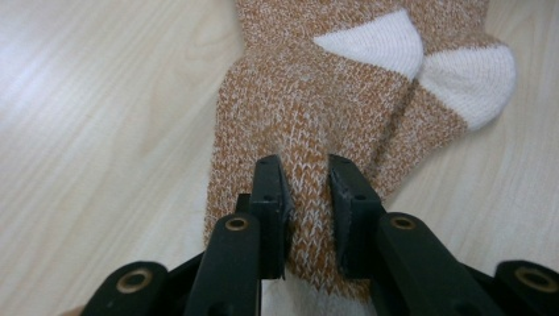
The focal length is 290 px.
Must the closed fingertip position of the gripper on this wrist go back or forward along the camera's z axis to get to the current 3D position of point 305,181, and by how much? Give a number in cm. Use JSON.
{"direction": "back", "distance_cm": 2.0}

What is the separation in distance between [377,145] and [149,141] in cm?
13.9

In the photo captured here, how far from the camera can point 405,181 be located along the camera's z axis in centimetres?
16.5

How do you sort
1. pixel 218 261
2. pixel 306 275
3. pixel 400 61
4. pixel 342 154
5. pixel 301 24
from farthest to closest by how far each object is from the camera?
1. pixel 301 24
2. pixel 400 61
3. pixel 342 154
4. pixel 306 275
5. pixel 218 261

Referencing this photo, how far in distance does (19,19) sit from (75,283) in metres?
0.215

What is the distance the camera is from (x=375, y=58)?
6.86 inches

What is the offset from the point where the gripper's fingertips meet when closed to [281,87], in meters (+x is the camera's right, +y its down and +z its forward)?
(-0.009, -0.039, 0.013)

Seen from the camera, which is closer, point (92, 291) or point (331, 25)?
point (92, 291)

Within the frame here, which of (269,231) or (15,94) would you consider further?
(15,94)

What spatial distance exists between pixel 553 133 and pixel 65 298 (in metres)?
0.295

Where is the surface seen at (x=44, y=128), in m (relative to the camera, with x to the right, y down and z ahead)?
(-0.160, -0.020, 0.193)

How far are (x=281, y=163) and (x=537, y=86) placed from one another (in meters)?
0.184

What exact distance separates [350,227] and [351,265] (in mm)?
12

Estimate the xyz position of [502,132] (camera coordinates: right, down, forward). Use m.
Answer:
(0.134, -0.016, 0.170)

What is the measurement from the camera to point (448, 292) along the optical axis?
51 millimetres

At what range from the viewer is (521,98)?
17.6cm

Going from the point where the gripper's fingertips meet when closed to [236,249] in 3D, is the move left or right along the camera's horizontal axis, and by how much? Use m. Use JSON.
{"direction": "left", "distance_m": 0.019}

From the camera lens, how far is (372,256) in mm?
78

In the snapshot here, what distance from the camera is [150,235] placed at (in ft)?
0.541

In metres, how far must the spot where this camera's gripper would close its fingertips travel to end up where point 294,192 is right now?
0.021

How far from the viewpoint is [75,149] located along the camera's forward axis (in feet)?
0.610

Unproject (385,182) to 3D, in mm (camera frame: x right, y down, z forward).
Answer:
(55, 13, 149)

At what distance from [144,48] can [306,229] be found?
19.2 centimetres

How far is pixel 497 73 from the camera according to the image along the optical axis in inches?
6.80

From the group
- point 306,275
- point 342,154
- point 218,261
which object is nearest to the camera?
point 218,261

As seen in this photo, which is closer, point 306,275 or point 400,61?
point 306,275

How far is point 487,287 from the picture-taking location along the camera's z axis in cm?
6.1
